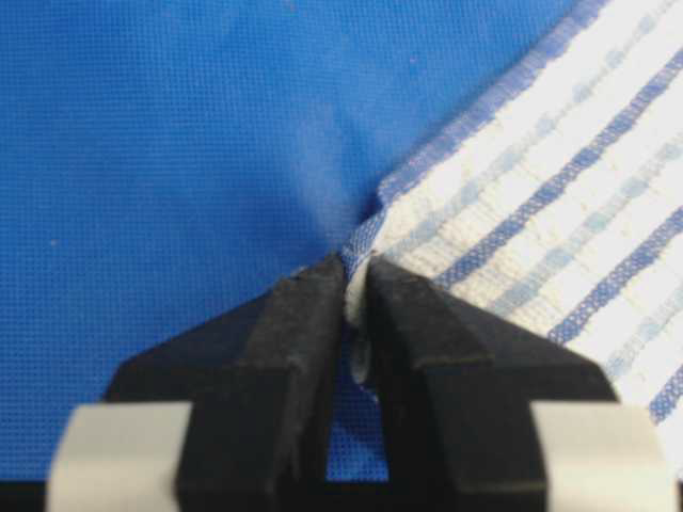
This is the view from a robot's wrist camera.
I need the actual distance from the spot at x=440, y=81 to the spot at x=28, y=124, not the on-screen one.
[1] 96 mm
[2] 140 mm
1
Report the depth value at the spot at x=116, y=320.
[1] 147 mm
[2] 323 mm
1
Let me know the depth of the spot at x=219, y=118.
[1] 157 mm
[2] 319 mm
1
